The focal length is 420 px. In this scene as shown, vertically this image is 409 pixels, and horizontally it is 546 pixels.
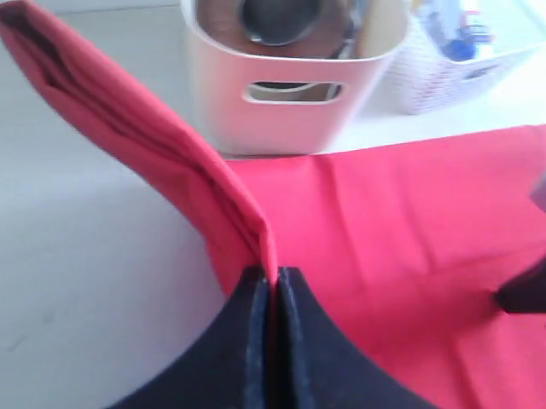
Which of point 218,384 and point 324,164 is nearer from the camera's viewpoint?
point 218,384

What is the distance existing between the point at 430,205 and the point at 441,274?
0.07m

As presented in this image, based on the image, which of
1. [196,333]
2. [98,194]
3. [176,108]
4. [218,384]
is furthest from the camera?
[176,108]

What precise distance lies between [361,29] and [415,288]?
0.24 meters

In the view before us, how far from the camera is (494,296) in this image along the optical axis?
0.38m

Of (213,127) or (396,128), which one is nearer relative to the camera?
(213,127)

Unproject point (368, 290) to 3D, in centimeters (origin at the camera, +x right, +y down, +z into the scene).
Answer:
(8.5, 9.1, 36.6)

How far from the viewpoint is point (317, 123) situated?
0.38 meters

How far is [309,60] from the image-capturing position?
11.96 inches

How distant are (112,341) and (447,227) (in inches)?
12.39

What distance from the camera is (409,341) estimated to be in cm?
34.9

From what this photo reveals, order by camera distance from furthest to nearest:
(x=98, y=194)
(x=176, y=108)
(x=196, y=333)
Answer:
(x=176, y=108)
(x=98, y=194)
(x=196, y=333)

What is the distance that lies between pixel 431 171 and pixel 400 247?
0.10 metres

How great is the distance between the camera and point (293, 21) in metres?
0.35

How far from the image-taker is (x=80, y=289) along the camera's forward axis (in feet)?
1.13

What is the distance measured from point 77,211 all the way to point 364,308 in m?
0.27

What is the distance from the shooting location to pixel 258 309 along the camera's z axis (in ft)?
0.30

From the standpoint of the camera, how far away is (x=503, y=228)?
0.42 m

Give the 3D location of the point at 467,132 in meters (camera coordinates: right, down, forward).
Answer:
(0.225, -0.061, 0.485)

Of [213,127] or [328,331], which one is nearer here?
[328,331]

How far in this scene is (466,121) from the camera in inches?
19.48

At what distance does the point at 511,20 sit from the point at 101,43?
457mm

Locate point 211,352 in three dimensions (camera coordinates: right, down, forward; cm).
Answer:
(-1.1, 2.9, 7.4)
